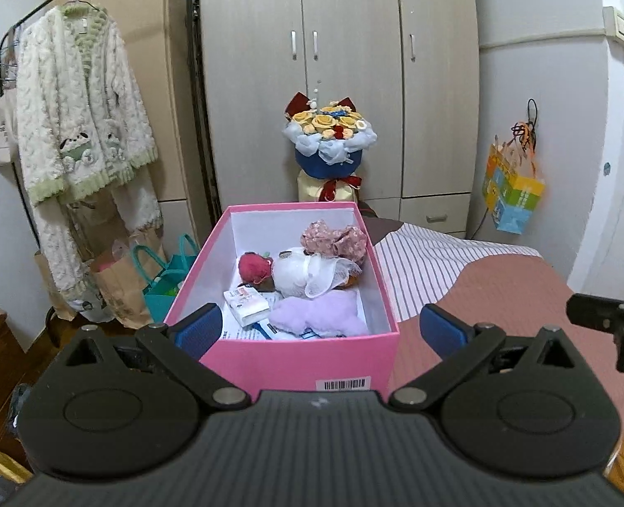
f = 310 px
the spot at 456,397-the spot at 503,235 closer to camera ... The spot at 456,397.
the spot at 242,270 z-depth ... 0.45 m.
the spot at 275,343 / the spot at 328,260 distance ... 0.16 m.
camera range to the spot at 440,167 ... 1.14 m.
the spot at 275,343 camera range ... 0.23 m.
